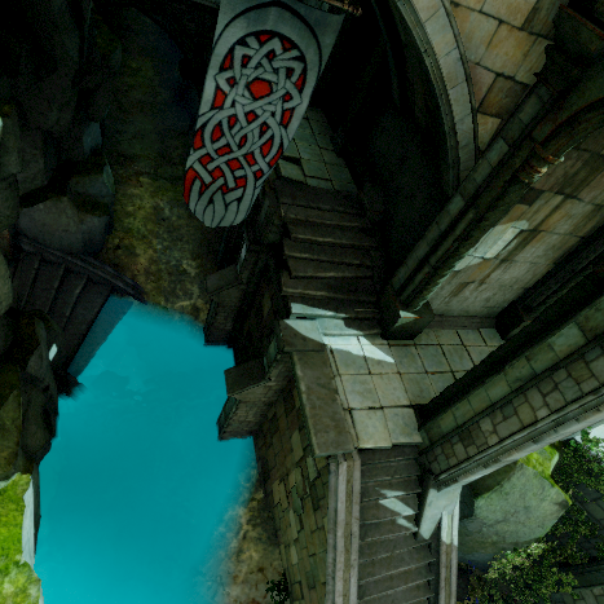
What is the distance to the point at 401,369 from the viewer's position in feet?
32.0

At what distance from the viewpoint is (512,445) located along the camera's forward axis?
6.88m

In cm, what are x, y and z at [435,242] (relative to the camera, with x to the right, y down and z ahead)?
(280, -123, 866)

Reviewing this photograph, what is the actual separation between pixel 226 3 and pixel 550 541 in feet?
48.3

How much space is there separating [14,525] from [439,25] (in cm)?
1097

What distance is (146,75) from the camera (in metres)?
21.2

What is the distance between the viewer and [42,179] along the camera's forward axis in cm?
1209

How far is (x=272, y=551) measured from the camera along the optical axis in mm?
10324

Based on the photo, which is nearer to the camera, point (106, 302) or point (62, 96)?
point (62, 96)

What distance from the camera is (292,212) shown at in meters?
10.2

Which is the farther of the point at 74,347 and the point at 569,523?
the point at 74,347

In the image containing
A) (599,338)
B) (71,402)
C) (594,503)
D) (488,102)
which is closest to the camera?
(599,338)

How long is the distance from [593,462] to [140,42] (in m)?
27.0

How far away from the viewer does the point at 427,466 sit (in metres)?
8.59

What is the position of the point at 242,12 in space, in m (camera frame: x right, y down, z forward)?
(-0.73, -3.60, 5.30)

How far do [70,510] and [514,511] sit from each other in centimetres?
1105

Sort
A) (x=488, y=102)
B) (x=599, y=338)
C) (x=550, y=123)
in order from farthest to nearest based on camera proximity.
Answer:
(x=488, y=102), (x=550, y=123), (x=599, y=338)

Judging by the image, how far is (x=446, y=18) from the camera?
234 inches

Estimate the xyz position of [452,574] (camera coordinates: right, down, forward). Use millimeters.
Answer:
(3315, 6020, 8845)

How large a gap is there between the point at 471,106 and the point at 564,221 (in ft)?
12.3

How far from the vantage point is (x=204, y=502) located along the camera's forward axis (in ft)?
37.6

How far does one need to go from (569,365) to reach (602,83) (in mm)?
3965

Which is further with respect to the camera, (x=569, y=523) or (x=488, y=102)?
(x=569, y=523)
